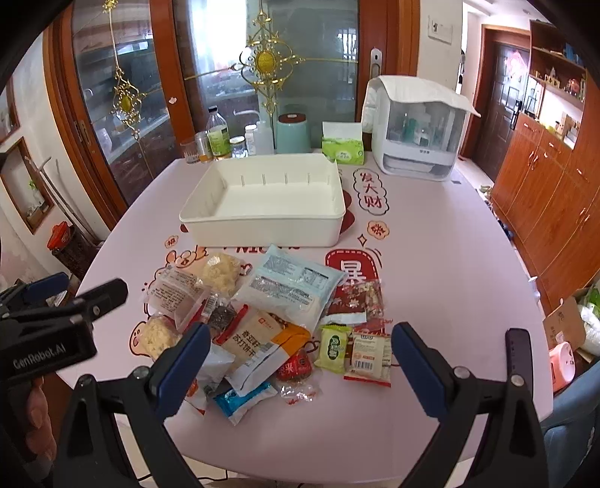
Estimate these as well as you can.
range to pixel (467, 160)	2356 mm
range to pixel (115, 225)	1091 mm
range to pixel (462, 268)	396 mm
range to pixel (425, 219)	493 mm
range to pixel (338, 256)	430 mm
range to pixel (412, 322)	335 mm
